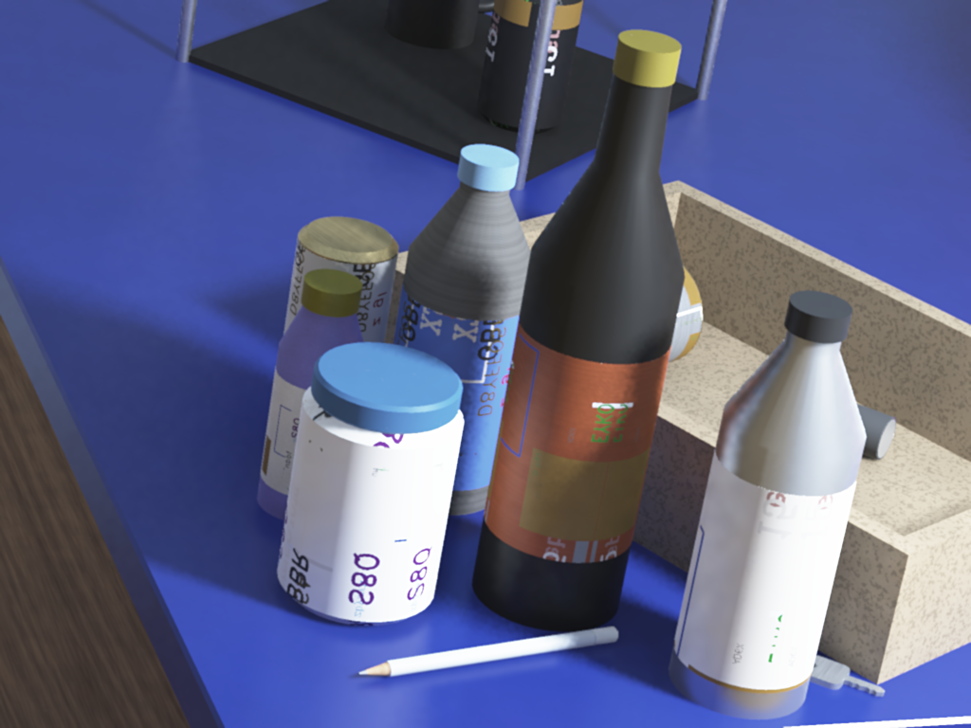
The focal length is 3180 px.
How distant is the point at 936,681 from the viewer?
5.264 feet

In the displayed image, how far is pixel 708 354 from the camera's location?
1.912 m

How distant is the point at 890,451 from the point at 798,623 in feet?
1.065

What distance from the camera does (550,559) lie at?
5.156 ft

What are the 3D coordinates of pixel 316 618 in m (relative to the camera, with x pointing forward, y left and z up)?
(1.564, 0.083, -0.125)

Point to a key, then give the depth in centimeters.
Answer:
(839, 677), 158.6 centimeters

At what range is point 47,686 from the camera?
265.7cm

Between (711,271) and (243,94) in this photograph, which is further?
(243,94)

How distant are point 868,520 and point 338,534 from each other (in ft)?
0.874

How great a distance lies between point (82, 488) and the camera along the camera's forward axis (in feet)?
5.580

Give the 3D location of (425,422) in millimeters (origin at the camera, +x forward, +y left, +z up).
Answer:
(1519, 29, -28)

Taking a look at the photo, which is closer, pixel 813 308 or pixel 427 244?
pixel 813 308

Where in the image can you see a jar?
(371, 483)

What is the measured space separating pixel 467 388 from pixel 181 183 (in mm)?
440

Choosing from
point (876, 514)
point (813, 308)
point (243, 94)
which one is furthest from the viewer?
point (243, 94)

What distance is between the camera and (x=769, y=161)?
222.7 cm

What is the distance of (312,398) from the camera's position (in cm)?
154.2

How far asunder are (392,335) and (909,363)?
30.6 centimetres

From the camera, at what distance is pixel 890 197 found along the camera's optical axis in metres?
2.201
